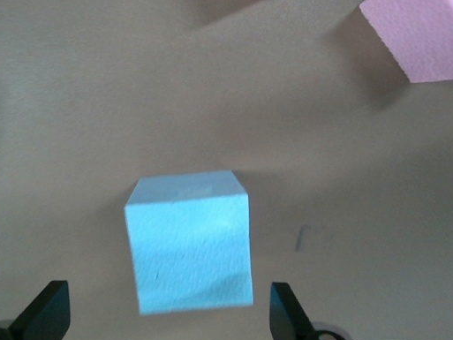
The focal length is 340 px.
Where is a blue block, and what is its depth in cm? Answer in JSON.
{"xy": [186, 219], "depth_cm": 16.3}
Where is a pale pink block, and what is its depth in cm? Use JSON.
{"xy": [419, 11], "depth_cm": 16.7}
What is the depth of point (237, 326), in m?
0.245
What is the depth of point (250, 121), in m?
0.215
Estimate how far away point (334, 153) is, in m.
0.220
